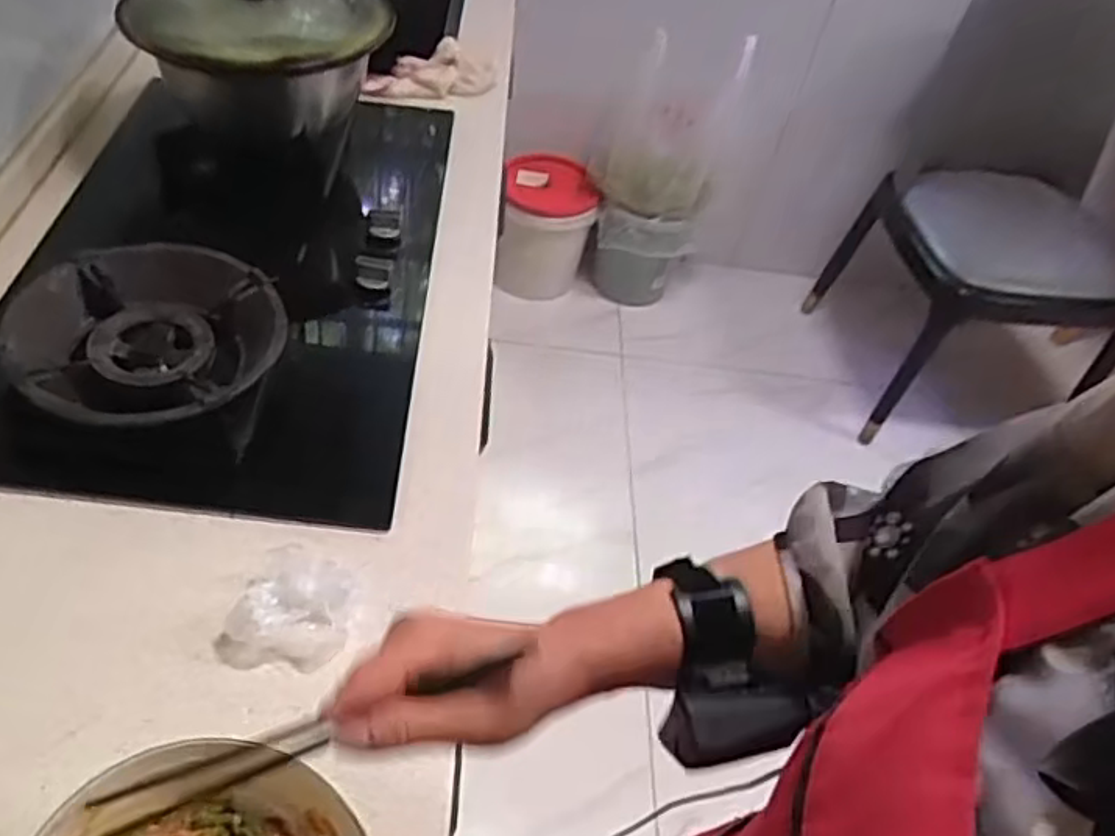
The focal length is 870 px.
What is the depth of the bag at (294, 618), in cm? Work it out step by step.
Edge pixels: (226, 615), (353, 614)
Physical size ≈ 9.9 cm
Size in pixels = √((353 − 226)² + (615 − 614)²) = 127 px
Depth = focal length × physical size ÷ size in pixels = 870 × 9.9 ÷ 127 = 67.8 cm
